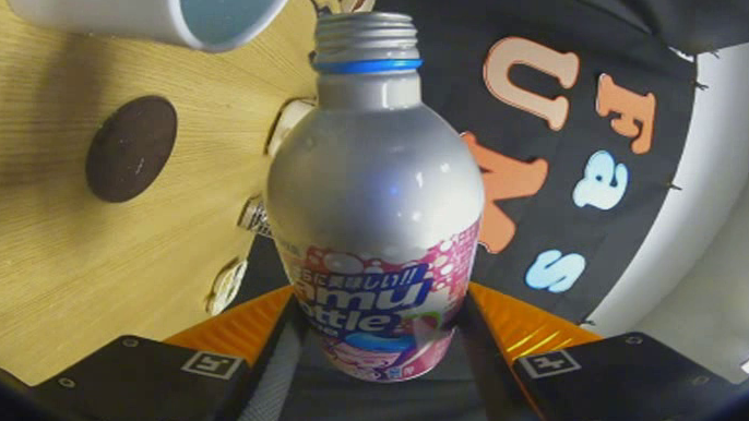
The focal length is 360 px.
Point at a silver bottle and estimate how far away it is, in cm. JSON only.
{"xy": [375, 190], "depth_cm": 8.6}
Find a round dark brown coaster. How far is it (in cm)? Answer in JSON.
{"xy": [132, 148], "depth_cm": 21.7}
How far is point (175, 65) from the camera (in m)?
0.229
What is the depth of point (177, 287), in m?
0.394
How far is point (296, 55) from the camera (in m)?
0.503
